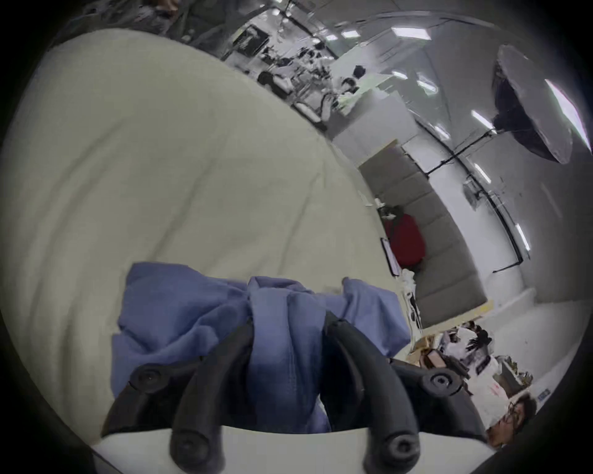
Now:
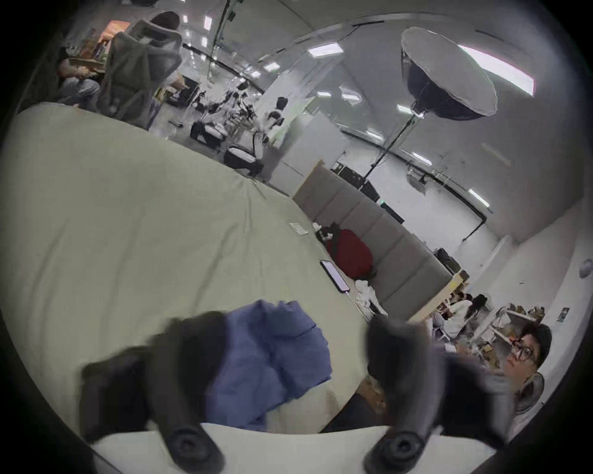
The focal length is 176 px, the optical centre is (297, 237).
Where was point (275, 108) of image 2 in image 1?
[351, 74]
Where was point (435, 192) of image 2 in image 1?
[485, 212]
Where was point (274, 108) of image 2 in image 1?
[350, 75]
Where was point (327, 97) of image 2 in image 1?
[403, 79]
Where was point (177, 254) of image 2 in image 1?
[264, 184]
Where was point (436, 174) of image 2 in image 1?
[492, 194]
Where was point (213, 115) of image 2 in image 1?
[282, 68]
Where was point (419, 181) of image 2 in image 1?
[474, 195]
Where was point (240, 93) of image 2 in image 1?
[315, 52]
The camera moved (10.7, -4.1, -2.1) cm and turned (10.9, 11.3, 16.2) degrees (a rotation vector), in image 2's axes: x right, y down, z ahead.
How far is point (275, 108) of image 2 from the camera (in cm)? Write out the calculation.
Same point in image 1: (351, 74)
Lens distortion: too large to triangulate
Estimated depth ~ 244.5 cm
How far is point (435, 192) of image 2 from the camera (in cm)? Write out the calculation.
Same point in image 1: (485, 212)
Lens distortion: too large to triangulate
Estimated depth ~ 484.7 cm
